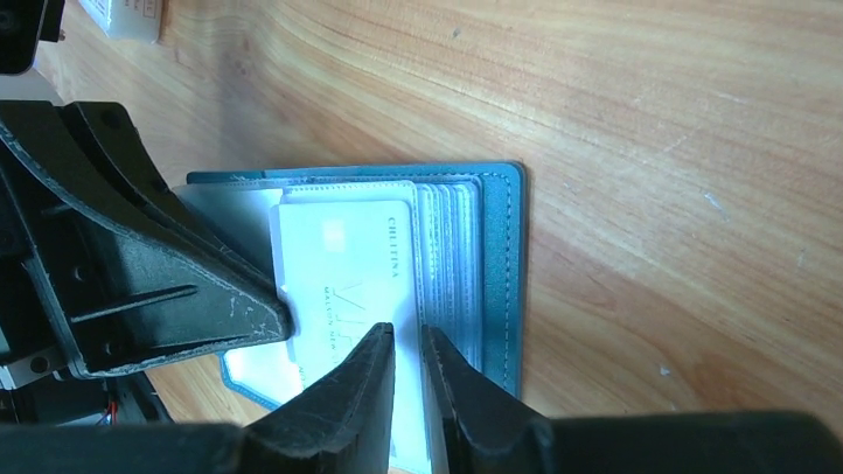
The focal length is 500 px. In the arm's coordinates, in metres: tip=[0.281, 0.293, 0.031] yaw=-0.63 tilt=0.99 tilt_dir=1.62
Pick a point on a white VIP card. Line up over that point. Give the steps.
White VIP card: at (342, 242)
Where the gripper would land: (410, 333)
Offset right in the image: about -0.020 m
Offset up in the image: about 0.027 m
Image right, in the arm's axes = (cos(yaw), sin(yaw)) = (cos(-0.63), sin(-0.63)) = (0.808, -0.589)
Image up, in the arm's axes = (-sin(yaw), cos(yaw)) = (0.589, 0.808)
Move = offset right * image right + offset up * image up = -0.020 * (0.808, -0.589) + 0.027 * (0.589, 0.808) = (0.000, 0.034) m
New position = tip + move = (0.281, 0.293) + (0.000, 0.034) = (0.281, 0.327) m
Length of the move = sqrt(0.000^2 + 0.034^2) = 0.034 m
Already lined up (within 0.02 m)? 0.034 >= 0.02, so no
